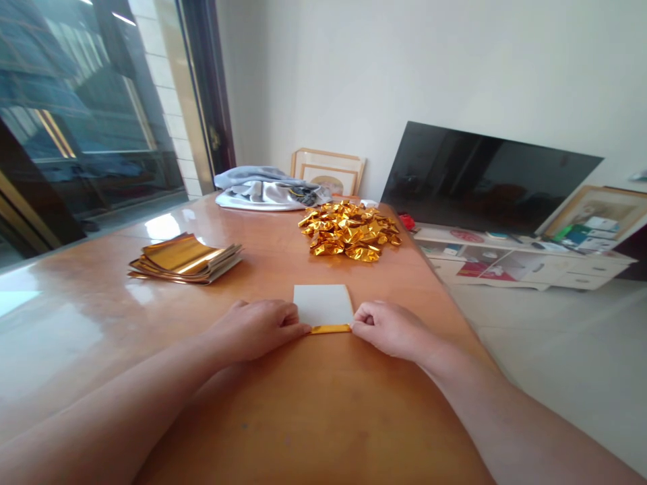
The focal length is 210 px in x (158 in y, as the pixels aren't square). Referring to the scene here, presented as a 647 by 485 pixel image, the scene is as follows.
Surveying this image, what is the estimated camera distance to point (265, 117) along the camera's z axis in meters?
1.398

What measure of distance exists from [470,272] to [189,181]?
85.14 inches

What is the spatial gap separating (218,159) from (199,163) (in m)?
0.112

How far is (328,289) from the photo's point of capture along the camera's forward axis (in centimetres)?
42.1

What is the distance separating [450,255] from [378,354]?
4.825 ft

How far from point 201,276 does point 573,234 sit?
2.597 m

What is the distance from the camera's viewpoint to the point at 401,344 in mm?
241

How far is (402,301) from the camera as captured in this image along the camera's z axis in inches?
15.64

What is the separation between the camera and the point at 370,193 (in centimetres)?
148.1

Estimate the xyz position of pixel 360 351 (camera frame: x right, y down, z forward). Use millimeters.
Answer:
(54, 209, 296)

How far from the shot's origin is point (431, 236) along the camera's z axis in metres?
1.413

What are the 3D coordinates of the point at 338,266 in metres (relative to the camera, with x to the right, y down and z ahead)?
(0.042, 0.080, 0.540)

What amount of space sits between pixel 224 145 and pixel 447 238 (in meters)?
1.562

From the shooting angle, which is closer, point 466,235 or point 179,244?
point 179,244

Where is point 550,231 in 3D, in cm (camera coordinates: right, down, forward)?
(188.9, -13.0, 155.2)

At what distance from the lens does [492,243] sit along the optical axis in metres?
1.389

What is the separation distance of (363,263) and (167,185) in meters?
1.709

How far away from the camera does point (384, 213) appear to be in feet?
3.498

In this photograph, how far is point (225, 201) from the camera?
86.7cm
